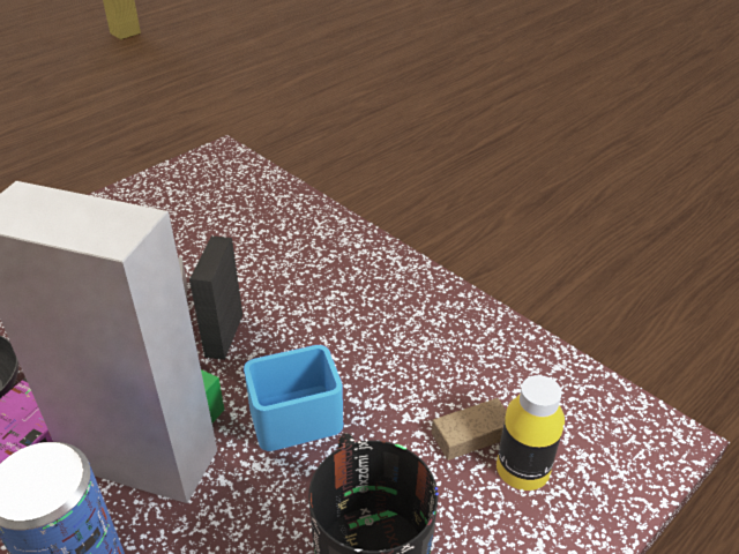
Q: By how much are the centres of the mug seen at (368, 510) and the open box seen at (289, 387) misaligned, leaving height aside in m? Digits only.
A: 0.15
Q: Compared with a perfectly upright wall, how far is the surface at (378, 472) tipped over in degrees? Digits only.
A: 1
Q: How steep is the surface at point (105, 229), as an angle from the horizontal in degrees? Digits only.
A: 0
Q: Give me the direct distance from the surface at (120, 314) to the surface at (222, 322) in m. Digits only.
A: 0.23
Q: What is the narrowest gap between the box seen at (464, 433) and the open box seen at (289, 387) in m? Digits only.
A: 0.08
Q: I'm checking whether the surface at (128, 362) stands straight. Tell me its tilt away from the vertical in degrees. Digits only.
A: 0
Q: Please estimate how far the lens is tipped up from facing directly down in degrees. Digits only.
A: 50
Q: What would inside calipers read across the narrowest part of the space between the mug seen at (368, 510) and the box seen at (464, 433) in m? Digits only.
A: 0.07
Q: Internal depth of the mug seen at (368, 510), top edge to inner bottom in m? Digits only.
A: 0.08
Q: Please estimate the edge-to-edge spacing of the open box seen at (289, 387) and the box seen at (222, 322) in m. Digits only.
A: 0.06
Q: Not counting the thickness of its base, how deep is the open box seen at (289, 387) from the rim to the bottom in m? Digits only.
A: 0.05
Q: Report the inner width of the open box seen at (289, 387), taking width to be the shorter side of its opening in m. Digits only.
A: 0.05
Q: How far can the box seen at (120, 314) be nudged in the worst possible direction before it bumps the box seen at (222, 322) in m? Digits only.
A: 0.10
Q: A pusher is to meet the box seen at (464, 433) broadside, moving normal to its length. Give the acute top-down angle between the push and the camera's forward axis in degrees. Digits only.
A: 23
